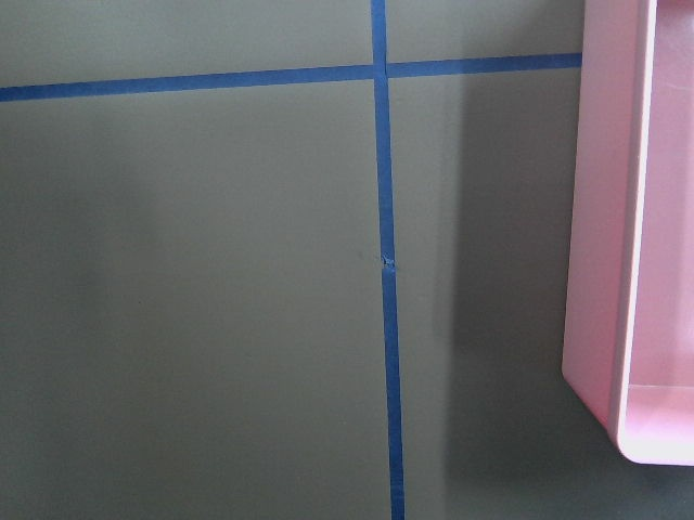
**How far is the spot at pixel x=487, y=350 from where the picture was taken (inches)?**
14.3 inches

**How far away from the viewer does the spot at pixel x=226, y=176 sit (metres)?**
0.359 metres

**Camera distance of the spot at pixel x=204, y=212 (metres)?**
0.362 metres

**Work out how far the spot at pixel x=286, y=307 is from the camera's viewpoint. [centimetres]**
36.6 centimetres

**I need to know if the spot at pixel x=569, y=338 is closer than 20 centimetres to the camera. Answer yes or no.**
No

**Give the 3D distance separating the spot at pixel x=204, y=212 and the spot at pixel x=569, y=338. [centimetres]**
27.0 centimetres

